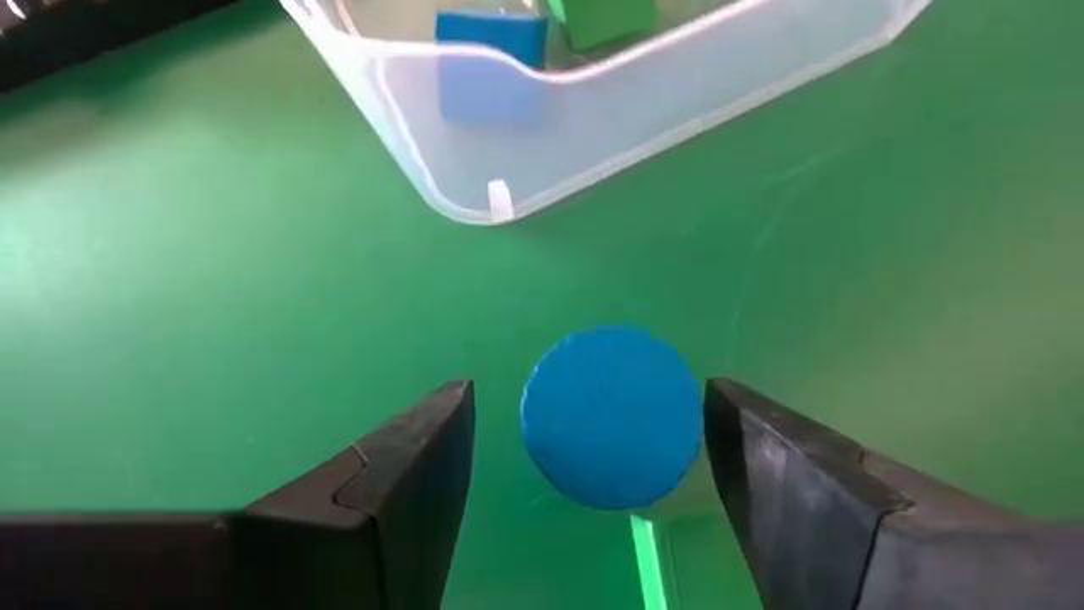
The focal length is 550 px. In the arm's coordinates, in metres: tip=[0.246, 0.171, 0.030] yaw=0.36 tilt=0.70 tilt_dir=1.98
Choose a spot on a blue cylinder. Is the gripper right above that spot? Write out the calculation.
Blue cylinder: pixel (612, 417)
Spot straight below the gripper: (596, 405)
Offset right in the picture ≈ 0.002 m
Offset up in the picture ≈ -0.004 m
Picture right, in the arm's axes = (cos(yaw), sin(yaw)) = (cos(0.36), sin(0.36)) = (0.936, 0.352)
Picture up, in the arm's axes = (-sin(yaw), cos(yaw)) = (-0.352, 0.936)
Move = offset right × picture right + offset up × picture up = 0.002 × (0.936, 0.352) + (-0.004) × (-0.352, 0.936) = (0.003, -0.003) m
Goal = tip + move = (0.246, 0.171) + (0.003, -0.003) = (0.249, 0.168) m
Length of the move = √(0.003² + (-0.003)²) = 0.004 m
Lined up (within 0.02 m)? 0.004 < 0.02, so yes
